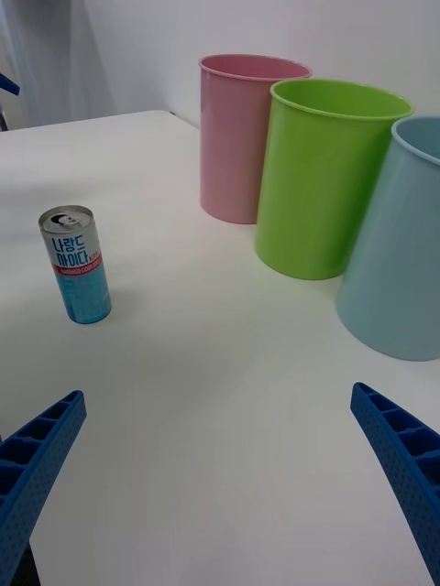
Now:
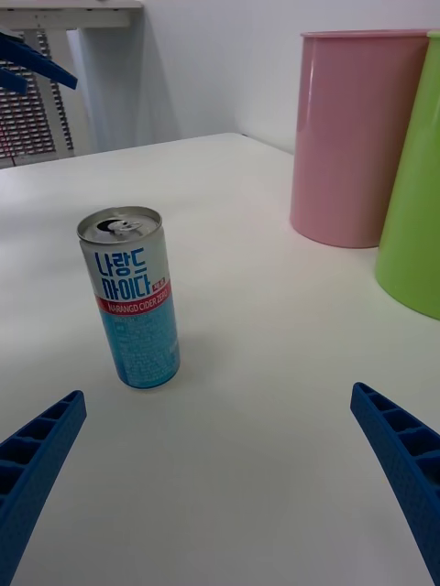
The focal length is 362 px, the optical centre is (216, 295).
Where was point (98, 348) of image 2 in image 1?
[52, 299]
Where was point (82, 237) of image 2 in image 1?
[42, 227]
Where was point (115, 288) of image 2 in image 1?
[65, 259]
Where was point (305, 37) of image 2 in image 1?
[202, 68]
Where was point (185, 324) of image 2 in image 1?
[115, 282]
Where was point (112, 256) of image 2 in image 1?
[63, 240]
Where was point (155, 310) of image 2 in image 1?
[92, 272]
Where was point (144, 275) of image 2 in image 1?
[83, 250]
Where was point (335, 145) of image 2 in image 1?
[224, 149]
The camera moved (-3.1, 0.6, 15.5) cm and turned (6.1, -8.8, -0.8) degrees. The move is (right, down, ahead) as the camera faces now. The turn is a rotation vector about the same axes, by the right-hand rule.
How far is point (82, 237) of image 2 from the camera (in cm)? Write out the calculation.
In image 1: (42, 227)
Lens distortion: small
Corrected for the turn = (42, 227) rotated by (-6.1, 8.8, 0.8) degrees = (109, 267)
Disparity in y = 267 - 237 = 30 px
Pixels from centre = 267 - 295 = -28 px
Depth = (focal length × move down - pixels from centre × move ahead) / disparity = (362 × 0.6 - (-28) × 15.5) / 30 = (217.2 - (-434)) / 30 = 651.2 / 30 = 21.7 cm
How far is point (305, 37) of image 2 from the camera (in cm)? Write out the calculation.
In image 1: (202, 68)
Lens distortion: too large to triangulate
Depth ≈ 37.3 cm
